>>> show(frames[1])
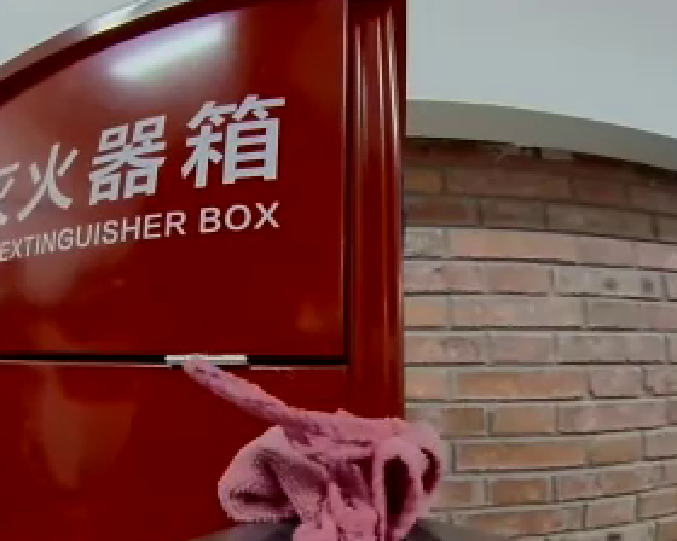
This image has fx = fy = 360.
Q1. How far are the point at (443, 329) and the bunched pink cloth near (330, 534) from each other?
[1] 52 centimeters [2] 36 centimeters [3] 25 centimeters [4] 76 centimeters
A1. 1

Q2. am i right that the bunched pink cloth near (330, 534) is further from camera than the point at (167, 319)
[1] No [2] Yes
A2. 1

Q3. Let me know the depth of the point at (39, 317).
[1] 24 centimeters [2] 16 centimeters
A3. 2

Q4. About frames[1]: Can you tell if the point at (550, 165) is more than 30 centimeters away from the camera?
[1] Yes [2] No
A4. 1

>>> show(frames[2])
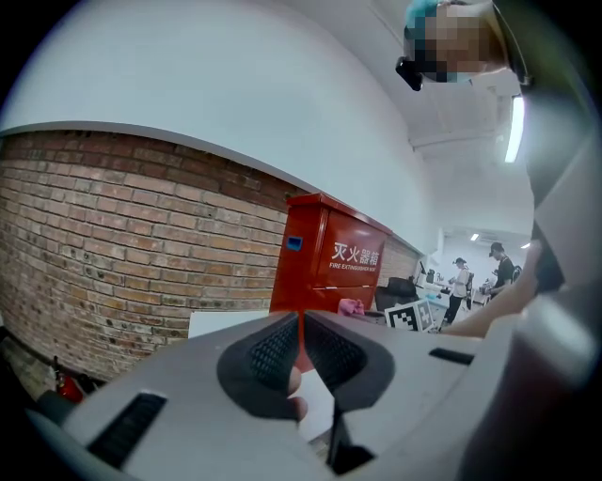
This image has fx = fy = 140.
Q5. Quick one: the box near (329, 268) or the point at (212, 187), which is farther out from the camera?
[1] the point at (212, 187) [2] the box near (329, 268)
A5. 1

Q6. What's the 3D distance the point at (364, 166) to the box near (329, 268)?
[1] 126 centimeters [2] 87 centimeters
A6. 2

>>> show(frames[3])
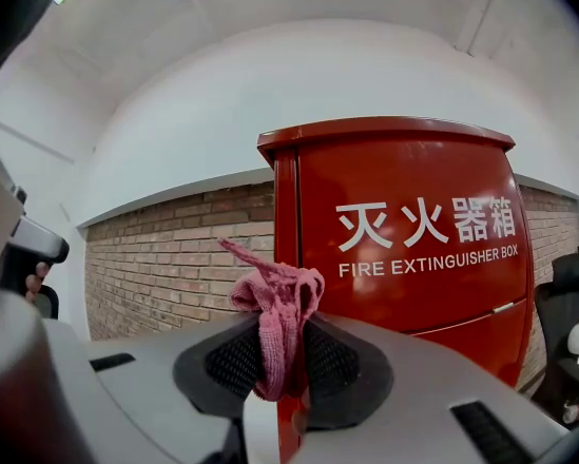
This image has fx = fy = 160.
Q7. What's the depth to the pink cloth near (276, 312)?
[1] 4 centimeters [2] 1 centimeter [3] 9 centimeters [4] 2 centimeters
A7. 3

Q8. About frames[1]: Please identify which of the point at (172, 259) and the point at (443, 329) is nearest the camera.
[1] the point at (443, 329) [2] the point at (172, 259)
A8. 2

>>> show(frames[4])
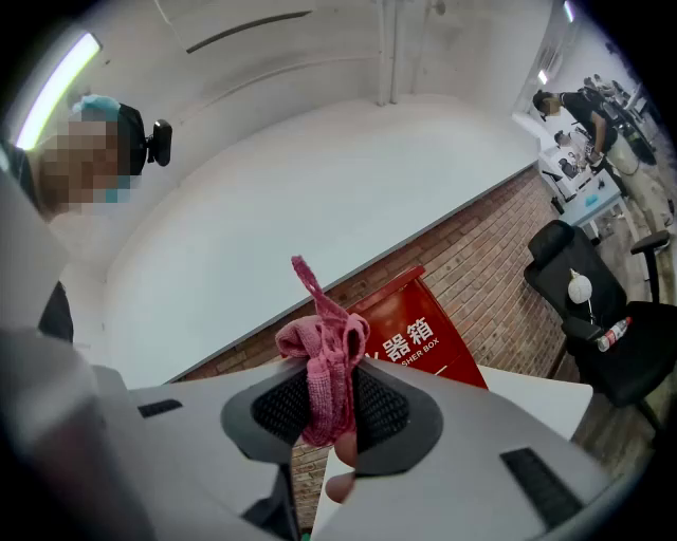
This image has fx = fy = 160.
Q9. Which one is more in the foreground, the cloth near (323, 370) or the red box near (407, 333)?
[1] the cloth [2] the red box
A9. 1

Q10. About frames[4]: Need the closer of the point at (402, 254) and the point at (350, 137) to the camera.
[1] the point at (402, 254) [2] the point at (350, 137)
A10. 1

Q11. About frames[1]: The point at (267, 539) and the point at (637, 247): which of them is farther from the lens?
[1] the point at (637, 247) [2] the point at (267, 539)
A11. 1

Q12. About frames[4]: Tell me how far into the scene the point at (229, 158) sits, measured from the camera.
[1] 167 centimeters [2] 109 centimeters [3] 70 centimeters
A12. 2

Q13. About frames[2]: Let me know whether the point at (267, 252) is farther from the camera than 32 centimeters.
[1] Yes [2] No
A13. 1

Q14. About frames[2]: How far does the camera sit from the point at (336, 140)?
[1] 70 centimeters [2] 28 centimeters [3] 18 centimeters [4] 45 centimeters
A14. 1

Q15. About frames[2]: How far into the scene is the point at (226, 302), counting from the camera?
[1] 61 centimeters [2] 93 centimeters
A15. 1

